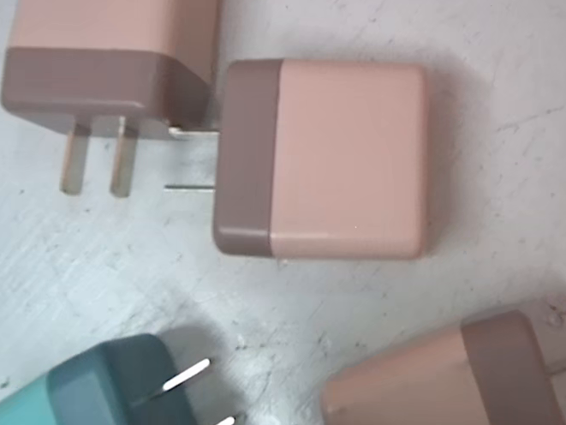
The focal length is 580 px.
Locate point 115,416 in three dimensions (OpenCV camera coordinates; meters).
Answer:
(-0.032, 0.038, 0.131)

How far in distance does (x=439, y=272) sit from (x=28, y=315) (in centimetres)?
10.6

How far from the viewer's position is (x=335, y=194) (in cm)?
11.9

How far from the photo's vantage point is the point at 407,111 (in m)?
0.117

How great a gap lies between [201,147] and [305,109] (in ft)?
0.145

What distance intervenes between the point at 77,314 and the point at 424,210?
0.096 m

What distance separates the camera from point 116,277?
16.2cm

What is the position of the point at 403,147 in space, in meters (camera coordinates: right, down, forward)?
(0.025, -0.013, 0.116)

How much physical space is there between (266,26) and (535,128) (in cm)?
7.4

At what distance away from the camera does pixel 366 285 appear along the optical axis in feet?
0.463

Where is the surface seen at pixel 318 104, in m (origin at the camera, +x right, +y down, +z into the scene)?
(0.008, -0.021, 0.122)

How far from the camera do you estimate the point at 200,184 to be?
0.158 metres

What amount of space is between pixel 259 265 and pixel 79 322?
4.8 cm

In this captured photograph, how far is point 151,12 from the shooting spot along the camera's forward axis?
138 millimetres

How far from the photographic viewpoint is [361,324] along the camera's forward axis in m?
0.141

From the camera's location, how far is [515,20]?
0.135 m

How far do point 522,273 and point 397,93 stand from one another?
5.1 cm

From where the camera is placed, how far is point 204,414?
0.151 metres
